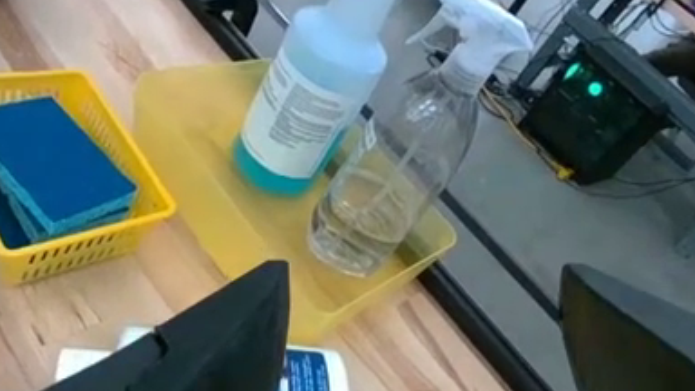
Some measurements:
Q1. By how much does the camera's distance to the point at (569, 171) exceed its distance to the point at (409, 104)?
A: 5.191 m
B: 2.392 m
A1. B: 2.392 m

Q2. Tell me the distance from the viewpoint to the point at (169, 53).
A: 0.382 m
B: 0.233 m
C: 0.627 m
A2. C: 0.627 m

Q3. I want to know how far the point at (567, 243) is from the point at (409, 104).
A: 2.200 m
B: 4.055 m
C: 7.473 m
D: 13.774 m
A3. A: 2.200 m

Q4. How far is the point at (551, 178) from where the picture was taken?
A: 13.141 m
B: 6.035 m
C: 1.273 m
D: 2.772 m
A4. D: 2.772 m

